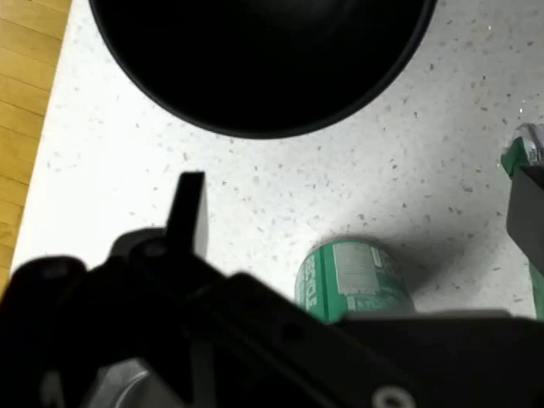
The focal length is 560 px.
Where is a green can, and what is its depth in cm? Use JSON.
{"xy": [353, 279], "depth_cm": 24.5}
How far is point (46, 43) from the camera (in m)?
1.19
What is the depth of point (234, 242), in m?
0.29
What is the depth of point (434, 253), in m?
0.28
